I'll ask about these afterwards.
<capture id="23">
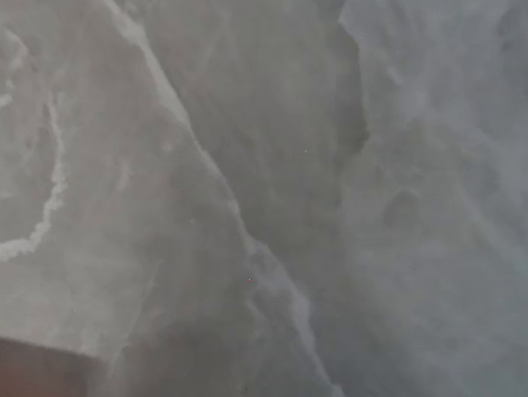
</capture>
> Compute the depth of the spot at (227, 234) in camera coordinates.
9.5 centimeters
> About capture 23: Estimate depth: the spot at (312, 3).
9.3 centimeters
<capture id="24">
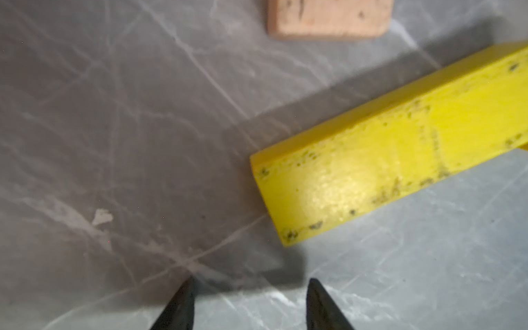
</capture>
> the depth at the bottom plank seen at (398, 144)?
7.3 centimeters
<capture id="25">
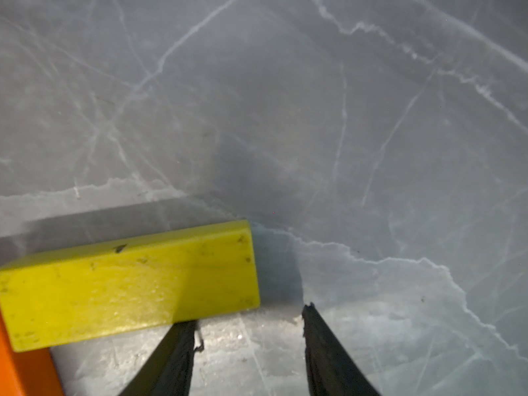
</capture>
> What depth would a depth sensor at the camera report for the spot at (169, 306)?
7.9 centimeters
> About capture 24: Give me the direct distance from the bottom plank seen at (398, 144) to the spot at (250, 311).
8.4 centimeters
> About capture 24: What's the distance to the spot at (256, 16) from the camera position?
6.6 centimeters
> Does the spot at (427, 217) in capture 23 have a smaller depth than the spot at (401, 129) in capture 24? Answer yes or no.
No
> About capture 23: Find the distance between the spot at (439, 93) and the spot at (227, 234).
4.2 centimeters
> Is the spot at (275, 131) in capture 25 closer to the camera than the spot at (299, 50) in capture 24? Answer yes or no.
No
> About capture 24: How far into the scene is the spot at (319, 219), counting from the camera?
7.8 centimeters
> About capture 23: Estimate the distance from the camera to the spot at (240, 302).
9.6 centimeters
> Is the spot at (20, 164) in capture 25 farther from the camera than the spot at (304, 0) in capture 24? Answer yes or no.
Yes
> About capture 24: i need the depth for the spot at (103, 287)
8.7 centimeters
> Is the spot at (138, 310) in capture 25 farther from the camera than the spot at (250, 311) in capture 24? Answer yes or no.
No
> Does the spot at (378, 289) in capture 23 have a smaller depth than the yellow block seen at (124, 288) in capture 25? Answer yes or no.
No
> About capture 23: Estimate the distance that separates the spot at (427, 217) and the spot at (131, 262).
5.2 centimeters
